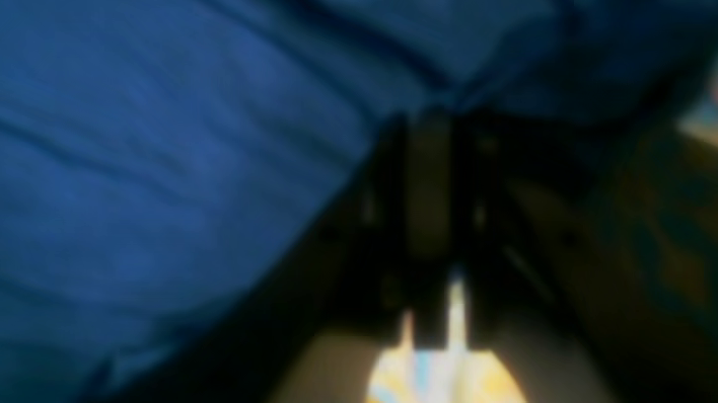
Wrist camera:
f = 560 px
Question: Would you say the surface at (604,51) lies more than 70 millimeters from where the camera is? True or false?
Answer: True.

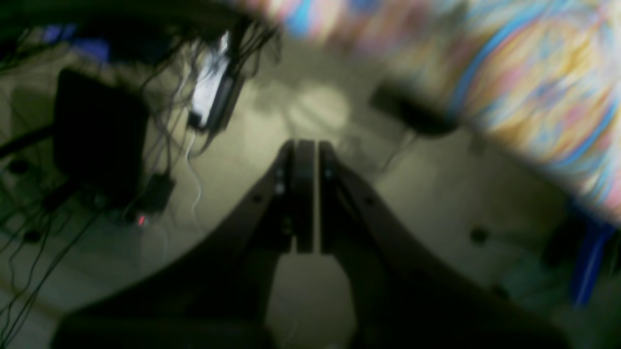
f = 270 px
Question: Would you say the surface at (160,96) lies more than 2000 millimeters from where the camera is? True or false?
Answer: False.

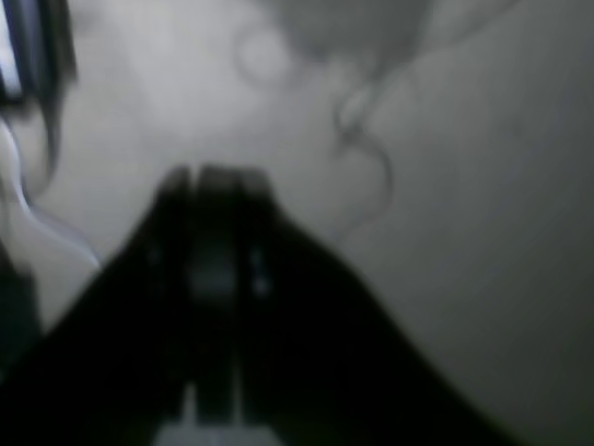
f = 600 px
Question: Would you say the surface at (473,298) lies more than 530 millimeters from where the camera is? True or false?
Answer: False.

